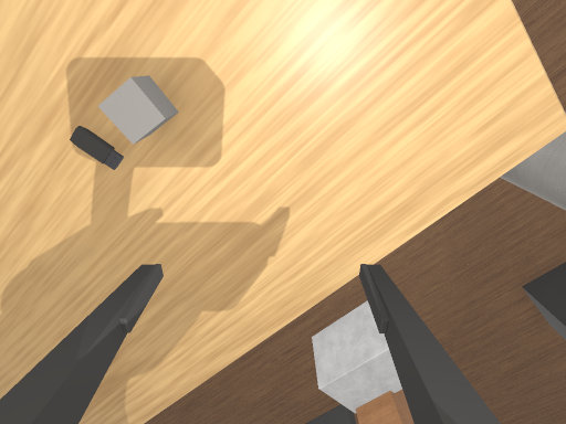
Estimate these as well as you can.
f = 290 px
depth of the plug located at column 96, row 147
Roughly is fine. -> 227 mm.
depth of the cube located at column 138, row 108
Roughly is fine. -> 193 mm.
depth of the surface at column 97, row 160
Roughly is fine. -> 233 mm.
depth of the surface at column 257, row 62
Roughly is fine. -> 210 mm.
depth of the surface at column 283, row 389
Roughly is fine. -> 1841 mm.
depth of the surface at column 201, row 198
Roughly is fine. -> 256 mm.
